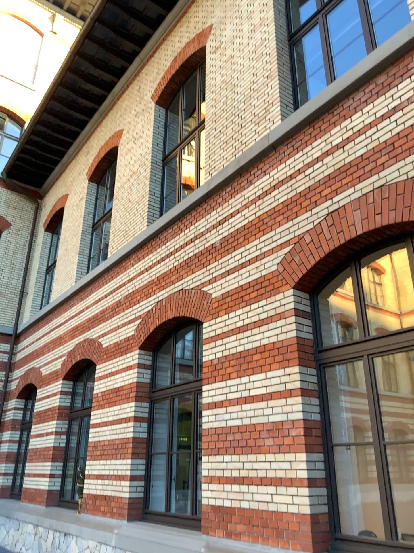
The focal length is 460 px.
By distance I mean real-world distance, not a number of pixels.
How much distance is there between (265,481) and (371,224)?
8.50ft

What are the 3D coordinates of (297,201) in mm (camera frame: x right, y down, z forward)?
(980, -746, 4902)

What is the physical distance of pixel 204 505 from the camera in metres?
4.89

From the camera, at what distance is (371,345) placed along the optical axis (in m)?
4.08

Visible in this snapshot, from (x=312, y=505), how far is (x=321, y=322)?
1673mm

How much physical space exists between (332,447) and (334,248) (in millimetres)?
1820

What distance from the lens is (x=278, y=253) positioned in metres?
4.94

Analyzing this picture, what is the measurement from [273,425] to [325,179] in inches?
98.9

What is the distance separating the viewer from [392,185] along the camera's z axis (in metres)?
4.00

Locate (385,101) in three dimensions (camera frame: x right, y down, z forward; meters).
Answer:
(1.69, -1.59, 4.30)

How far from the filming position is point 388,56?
434 centimetres

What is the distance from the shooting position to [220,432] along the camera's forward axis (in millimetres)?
4984

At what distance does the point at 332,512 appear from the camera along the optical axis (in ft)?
13.0

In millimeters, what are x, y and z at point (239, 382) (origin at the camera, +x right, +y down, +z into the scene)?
(354, 1188, 4875)

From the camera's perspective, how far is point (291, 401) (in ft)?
14.3

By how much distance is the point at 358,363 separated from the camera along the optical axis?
418cm
